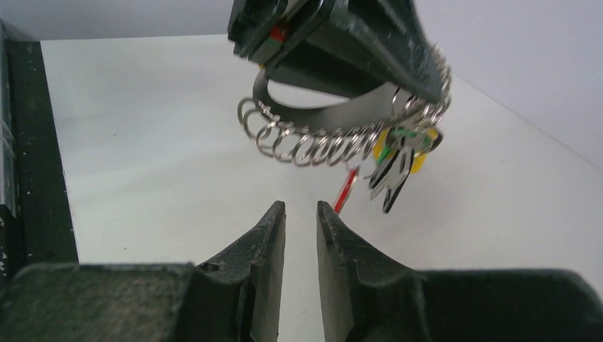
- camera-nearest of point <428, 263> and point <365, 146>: point <365, 146>
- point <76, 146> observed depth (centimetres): 31
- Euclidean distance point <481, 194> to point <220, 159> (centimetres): 33
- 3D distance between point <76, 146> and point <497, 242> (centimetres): 46
